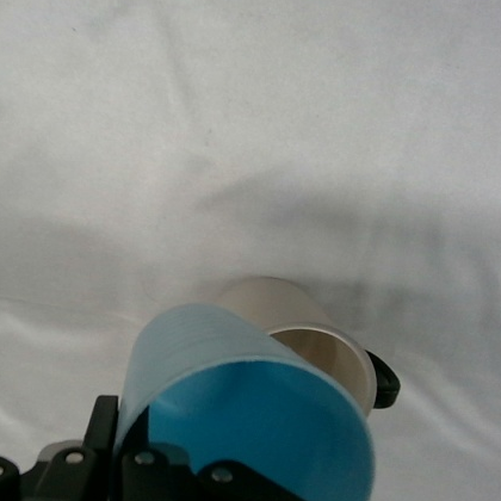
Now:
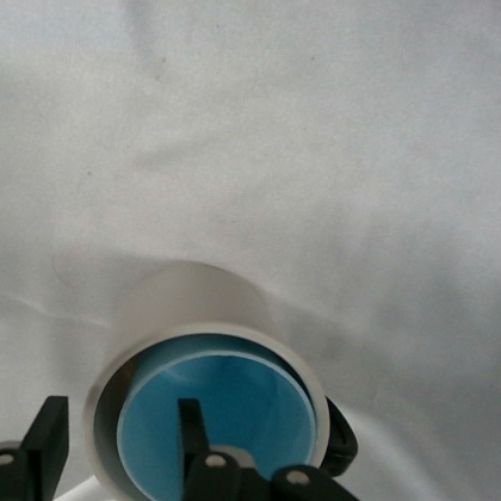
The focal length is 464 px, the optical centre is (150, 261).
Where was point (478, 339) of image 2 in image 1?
[467, 301]
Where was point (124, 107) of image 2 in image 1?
[185, 168]
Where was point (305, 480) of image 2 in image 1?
on the gripper
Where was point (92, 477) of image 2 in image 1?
hidden
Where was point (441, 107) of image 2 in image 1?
[416, 137]
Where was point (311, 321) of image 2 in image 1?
[339, 304]
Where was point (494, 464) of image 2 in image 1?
[493, 394]
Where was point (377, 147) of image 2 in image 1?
[372, 171]
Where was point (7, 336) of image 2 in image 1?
[112, 344]
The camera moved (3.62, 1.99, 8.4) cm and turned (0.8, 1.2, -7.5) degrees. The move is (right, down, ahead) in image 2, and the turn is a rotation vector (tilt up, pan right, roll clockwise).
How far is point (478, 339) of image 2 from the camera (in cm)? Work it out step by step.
Same point in image 1: (467, 301)
Lens distortion: small
With the camera's turn undone = (467, 301) rotated by (-0.8, -1.2, 7.5) degrees = (445, 347)
Disparity in x = 445 − 478 = -33 px
Pixels from centre = 445 − 150 = 295 px
Depth = (focal length × move right − pixels from centre × move ahead) ÷ disparity = (464 × 3.62 − 295 × 8.4) ÷ (-33) = (1679.68 − 2478) ÷ (-33) = -798.32 ÷ (-33) = 24.2 cm
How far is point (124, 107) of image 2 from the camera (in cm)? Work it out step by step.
Same point in image 1: (185, 168)
Lens distortion: small
With the camera's turn undone = (185, 168) rotated by (-0.8, -1.2, 7.5) degrees = (187, 180)
Disparity in y = 180 − 107 = 73 px
Pixels from centre = 180 − 261 = -81 px
Depth = (focal length × move down − pixels from centre × move ahead) ÷ disparity = (464 × 1.99 − (-81) × 8.4) ÷ 73 = (923.36 − (-680.4)) ÷ 73 = 1603.76 ÷ 73 = 22.0 cm
